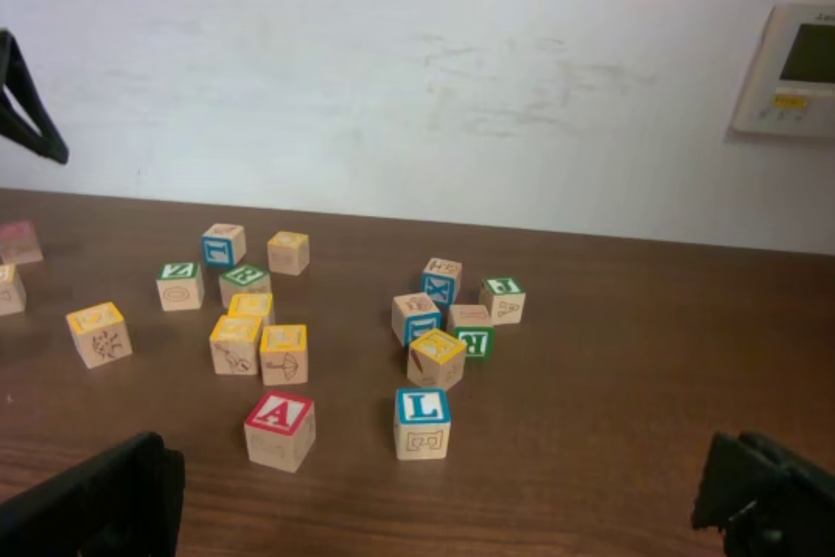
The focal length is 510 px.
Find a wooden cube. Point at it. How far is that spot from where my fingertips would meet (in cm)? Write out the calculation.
Where the fingertips would meet: pixel (415, 464), depth ≈ 9.5 cm
Wooden cube: pixel (282, 419), depth ≈ 28.5 cm
Forward = object depth - fingertip depth = 28.5 - 9.5 = 19.0 cm
Right of the fingertips ≈ -7.6 cm
Down from the fingertips ≈ 4.5 cm
Distance = √(forward² + right² + down²) = √(19.0² + (-7.6)² + 4.5²) = 21.0 cm
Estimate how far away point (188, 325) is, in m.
0.41
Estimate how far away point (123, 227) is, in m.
0.56
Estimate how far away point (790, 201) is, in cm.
62.2
